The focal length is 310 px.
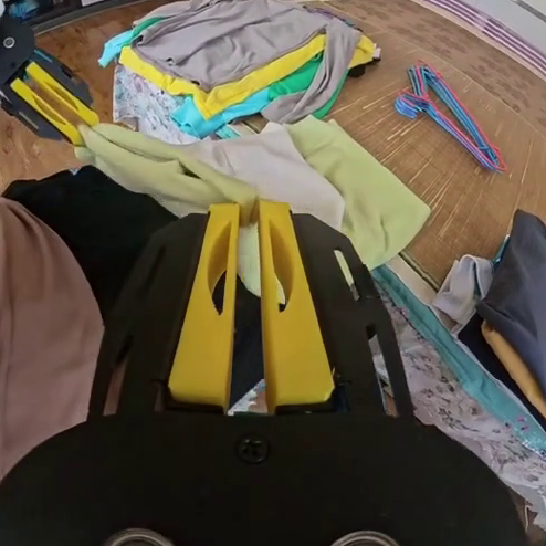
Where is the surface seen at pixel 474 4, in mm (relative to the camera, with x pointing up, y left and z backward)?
(1693, -1437, -1299)

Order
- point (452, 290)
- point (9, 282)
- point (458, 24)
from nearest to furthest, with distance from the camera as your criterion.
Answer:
point (9, 282), point (452, 290), point (458, 24)

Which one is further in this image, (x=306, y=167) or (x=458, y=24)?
(x=458, y=24)

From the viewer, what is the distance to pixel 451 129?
0.738 metres

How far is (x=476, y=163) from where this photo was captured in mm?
724

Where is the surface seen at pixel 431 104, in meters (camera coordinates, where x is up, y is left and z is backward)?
(0.457, -0.467, -0.731)

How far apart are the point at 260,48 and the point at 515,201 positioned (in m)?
0.842

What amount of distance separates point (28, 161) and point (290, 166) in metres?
1.441

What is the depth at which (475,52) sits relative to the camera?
1239 millimetres

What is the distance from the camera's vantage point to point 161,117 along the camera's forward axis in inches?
31.55

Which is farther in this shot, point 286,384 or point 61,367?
point 61,367

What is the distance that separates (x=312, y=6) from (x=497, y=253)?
4.527 feet

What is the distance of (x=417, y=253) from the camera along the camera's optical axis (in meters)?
0.551

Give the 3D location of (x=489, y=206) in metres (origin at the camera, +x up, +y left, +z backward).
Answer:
(0.140, -0.540, -0.654)

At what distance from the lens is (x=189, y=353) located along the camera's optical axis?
0.231 feet

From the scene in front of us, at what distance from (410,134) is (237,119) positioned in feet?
1.508

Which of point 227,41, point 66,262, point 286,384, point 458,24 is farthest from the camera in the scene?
point 458,24

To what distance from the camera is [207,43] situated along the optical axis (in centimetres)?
68.4

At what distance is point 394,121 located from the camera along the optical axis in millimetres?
732

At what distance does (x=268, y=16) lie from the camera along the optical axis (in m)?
0.822

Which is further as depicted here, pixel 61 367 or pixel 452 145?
pixel 452 145

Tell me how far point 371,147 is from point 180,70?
20.78 inches

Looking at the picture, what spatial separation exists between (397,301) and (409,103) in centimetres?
54.4
